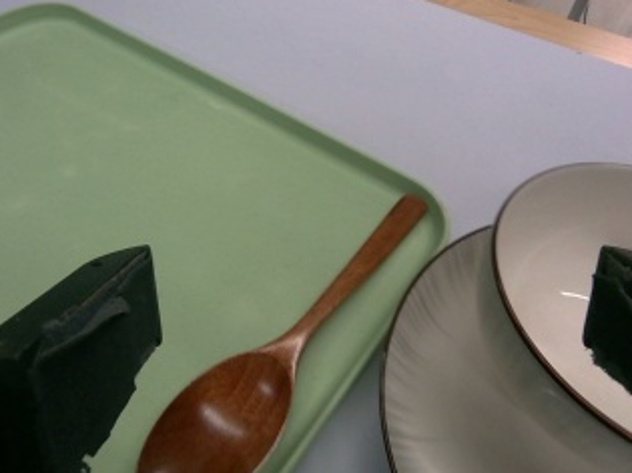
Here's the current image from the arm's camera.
Prompt: Compared with pixel (322, 291), is the tray at (59, 145) closer to the camera?
Response: nope

Prompt: Report the depth value at the wooden spoon at (299, 345). No need to be exact.
Response: approx. 19 cm

Prompt: depth from camera for pixel (386, 315)
No need to be exact.
Response: approx. 20 cm

Prompt: nearer the camera? pixel (243, 263) or pixel (47, 43)
Response: pixel (243, 263)

Prompt: From the wooden spoon at (299, 345), how far is the tray at (59, 145)? No need to be exact.
Response: approx. 20 cm

Prompt: What's the camera depth reading for pixel (139, 237)? No need to be exact.
Response: approx. 23 cm

Prompt: What is the depth separation between pixel (313, 207) and pixel (85, 29), the farther of the two? No need to be exact.
Response: approx. 11 cm

